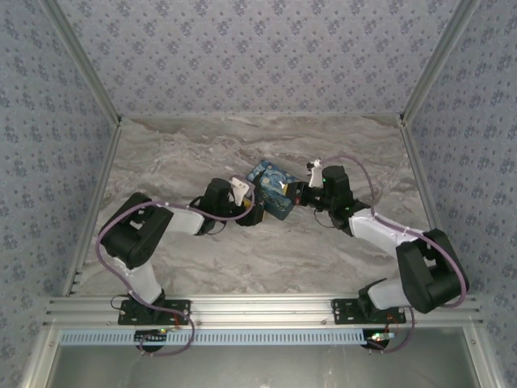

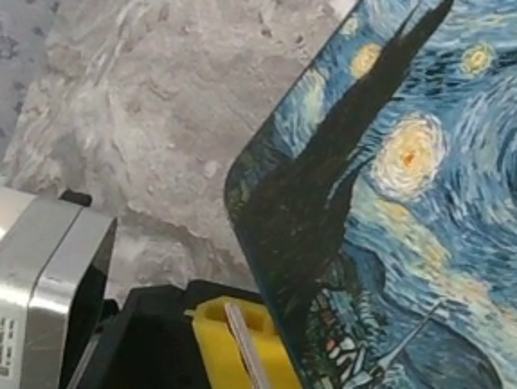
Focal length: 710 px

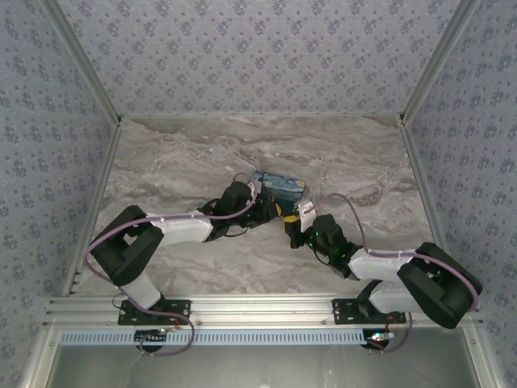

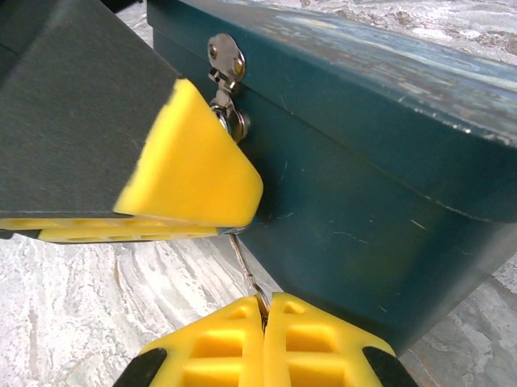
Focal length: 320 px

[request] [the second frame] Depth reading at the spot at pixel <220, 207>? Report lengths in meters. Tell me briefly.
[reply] Maybe 0.374 m.
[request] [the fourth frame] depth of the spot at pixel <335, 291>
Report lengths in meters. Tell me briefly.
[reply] About 0.092 m from the camera.
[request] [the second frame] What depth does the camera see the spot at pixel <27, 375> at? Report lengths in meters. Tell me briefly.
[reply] 0.179 m or so.
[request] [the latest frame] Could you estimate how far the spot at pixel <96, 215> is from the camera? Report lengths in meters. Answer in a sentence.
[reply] The spot at pixel <96, 215> sits about 0.067 m away.
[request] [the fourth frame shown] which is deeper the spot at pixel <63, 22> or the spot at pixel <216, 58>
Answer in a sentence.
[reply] The spot at pixel <216, 58> is further.
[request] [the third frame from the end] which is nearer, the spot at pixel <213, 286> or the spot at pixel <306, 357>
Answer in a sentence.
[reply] The spot at pixel <306, 357> is closer.
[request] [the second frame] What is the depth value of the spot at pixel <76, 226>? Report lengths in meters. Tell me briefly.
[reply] Estimated at 0.187 m.
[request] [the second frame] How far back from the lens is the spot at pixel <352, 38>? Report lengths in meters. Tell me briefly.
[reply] Roughly 0.213 m.
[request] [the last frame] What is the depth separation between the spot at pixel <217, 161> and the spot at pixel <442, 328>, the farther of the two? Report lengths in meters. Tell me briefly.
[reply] Approximately 0.060 m.
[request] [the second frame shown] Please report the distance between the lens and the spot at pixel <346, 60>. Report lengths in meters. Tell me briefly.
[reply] Maybe 0.212 m.
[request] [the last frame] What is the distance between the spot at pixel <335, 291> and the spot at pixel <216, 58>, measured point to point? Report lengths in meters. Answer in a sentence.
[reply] My estimate is 0.082 m.
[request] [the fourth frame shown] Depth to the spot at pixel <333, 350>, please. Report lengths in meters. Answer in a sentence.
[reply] I'd say 0.066 m.
